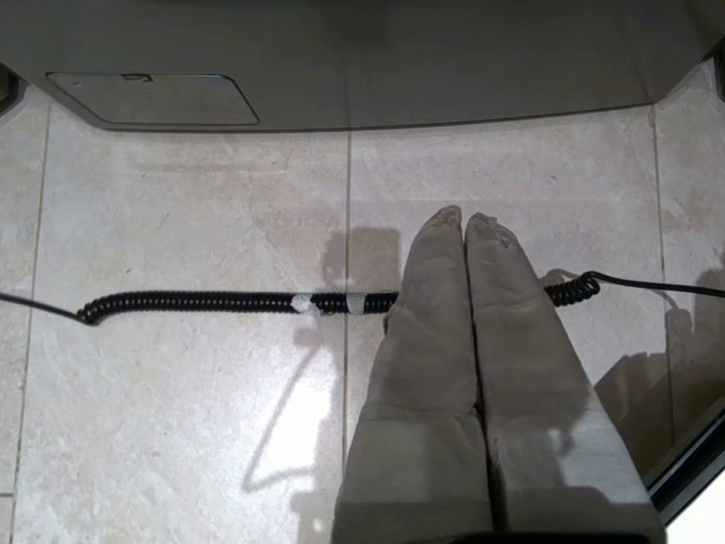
How far away from the viewer does the tiled floor @ 185,414 sit?
(1) 24.5 centimetres
(2) 63.8 centimetres
(3) 39.5 centimetres
(2)
So how far away from us is the point at 97,272 in this picture?
(1) 125.1 centimetres
(2) 66.1 centimetres
(2)
how far away is the point at 357,247 from the tiled floor @ 185,414
(1) 24.8 centimetres
(2) 11.5 centimetres
(3) 16.9 centimetres
(1)
